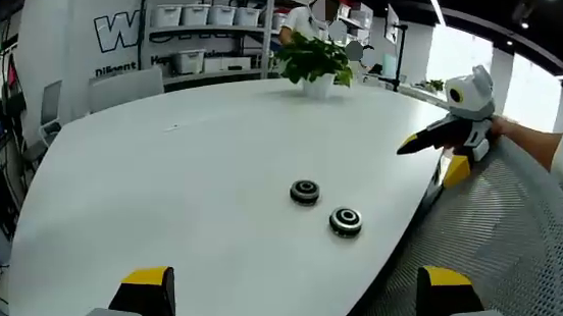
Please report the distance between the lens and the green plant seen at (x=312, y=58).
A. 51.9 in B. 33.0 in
B. 33.0 in
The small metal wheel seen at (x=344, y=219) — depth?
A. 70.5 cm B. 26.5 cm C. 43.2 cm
B. 26.5 cm
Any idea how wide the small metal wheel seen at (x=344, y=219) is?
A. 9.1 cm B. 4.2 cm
B. 4.2 cm
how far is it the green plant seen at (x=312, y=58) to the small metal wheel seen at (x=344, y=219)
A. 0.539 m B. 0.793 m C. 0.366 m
B. 0.793 m
